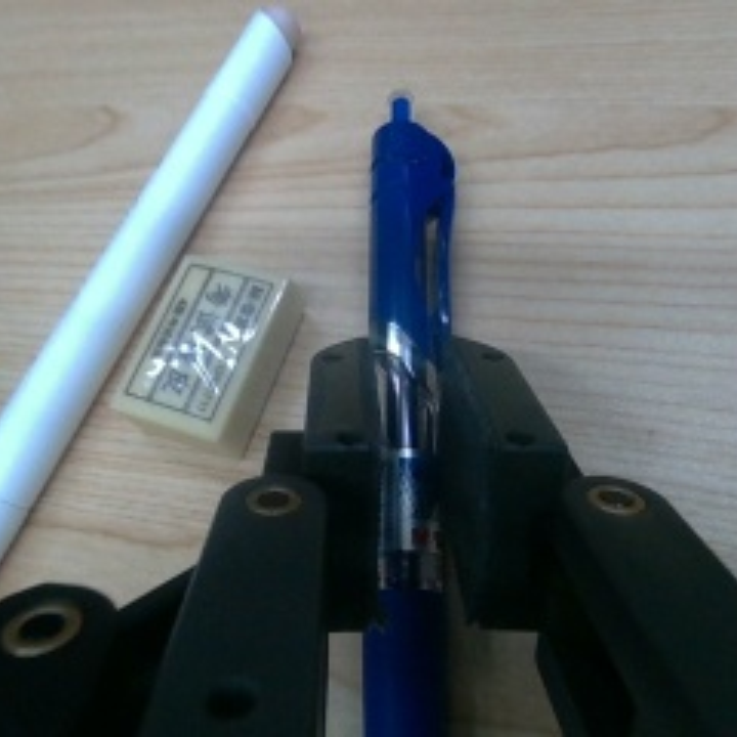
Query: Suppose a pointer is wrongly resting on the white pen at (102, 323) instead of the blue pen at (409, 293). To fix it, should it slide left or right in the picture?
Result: right
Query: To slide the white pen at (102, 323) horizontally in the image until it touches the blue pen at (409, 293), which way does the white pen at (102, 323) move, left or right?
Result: right
